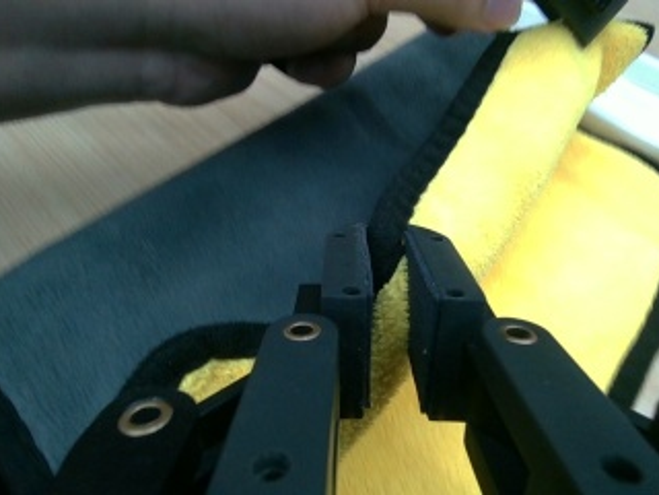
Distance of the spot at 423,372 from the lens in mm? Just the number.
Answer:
82
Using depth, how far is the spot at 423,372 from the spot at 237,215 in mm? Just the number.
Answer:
135
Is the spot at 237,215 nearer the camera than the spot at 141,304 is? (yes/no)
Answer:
No
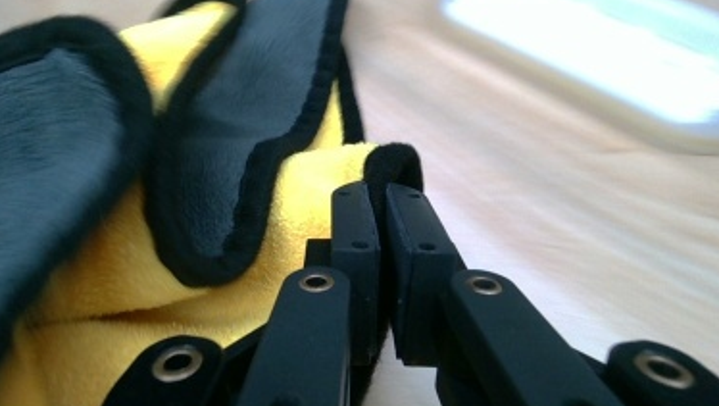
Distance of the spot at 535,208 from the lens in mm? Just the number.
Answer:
168
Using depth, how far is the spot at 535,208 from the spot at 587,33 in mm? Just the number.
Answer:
115
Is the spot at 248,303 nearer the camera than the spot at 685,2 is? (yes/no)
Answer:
Yes
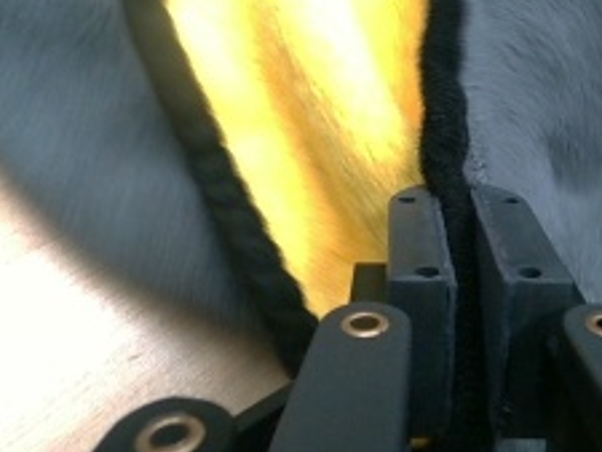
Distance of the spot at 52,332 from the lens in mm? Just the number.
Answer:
143
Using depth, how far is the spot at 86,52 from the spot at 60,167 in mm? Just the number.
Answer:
41
